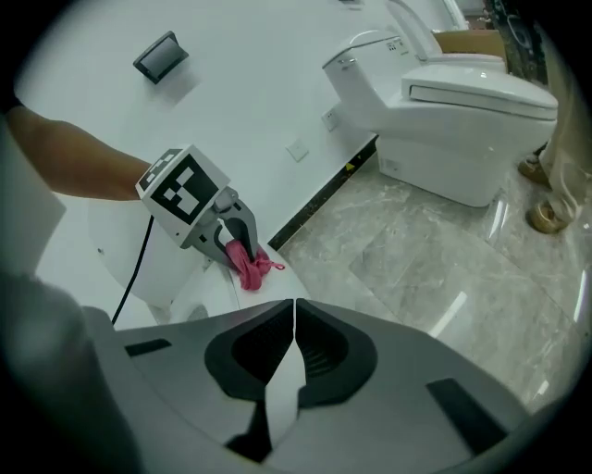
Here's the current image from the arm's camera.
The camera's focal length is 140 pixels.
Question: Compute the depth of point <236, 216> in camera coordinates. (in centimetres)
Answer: about 20.2cm

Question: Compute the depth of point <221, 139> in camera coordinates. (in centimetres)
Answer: about 45.2cm

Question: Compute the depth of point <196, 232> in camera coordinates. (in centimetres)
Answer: about 16.0cm

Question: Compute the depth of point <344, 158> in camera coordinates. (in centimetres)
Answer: about 74.2cm

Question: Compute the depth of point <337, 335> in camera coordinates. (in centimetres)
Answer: about 6.1cm

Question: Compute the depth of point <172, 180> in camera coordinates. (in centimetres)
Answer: about 9.5cm

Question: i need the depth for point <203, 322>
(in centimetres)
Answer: about 6.2cm

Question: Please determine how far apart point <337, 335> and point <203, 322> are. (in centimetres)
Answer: about 7.3cm

